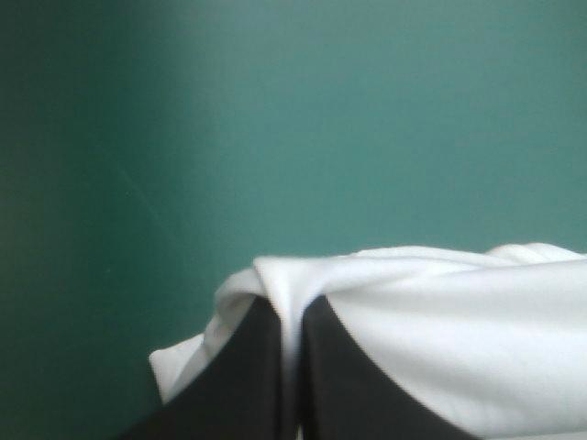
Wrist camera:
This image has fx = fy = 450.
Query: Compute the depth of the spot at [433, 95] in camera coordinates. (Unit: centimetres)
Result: 31 centimetres.
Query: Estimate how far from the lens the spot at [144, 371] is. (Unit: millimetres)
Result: 207 millimetres.
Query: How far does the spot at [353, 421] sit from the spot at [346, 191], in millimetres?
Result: 207 millimetres.
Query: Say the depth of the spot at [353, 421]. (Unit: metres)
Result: 0.06 metres.
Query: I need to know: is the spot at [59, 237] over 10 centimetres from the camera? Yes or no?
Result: Yes.
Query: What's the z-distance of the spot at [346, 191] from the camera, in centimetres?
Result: 26 centimetres.
